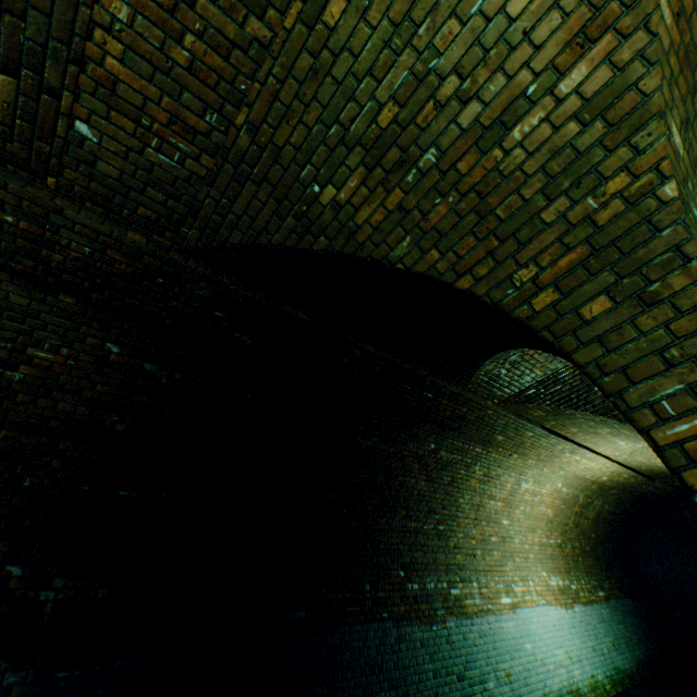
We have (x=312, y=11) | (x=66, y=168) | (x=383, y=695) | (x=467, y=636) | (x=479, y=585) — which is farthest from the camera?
(x=479, y=585)

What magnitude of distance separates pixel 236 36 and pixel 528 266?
6.98 ft

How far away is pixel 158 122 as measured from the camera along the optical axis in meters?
2.27

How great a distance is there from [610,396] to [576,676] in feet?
30.5

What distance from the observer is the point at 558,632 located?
766 centimetres

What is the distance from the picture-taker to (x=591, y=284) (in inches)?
71.2

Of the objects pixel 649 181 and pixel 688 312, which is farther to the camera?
pixel 649 181

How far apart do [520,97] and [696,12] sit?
2.90 feet

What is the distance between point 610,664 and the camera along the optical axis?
8227 mm

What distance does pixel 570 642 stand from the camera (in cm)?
774

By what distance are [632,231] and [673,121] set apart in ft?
1.97

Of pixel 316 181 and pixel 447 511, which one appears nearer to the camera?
pixel 316 181

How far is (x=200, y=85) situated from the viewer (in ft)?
7.04

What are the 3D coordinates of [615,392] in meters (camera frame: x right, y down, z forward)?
(1.28, 0.21, 1.66)

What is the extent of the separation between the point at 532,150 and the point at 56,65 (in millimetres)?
2733

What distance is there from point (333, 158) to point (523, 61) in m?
1.17

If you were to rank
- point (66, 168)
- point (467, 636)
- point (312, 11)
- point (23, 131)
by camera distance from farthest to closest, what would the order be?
1. point (467, 636)
2. point (66, 168)
3. point (23, 131)
4. point (312, 11)

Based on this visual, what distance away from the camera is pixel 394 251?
2.46 metres

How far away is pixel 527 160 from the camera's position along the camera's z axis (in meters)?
1.94

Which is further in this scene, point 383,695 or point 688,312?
point 383,695

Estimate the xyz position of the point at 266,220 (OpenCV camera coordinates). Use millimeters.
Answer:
(-639, -994, 2707)

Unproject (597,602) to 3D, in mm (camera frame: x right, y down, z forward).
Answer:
(6700, 6847, 9383)

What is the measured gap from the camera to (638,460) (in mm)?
8227
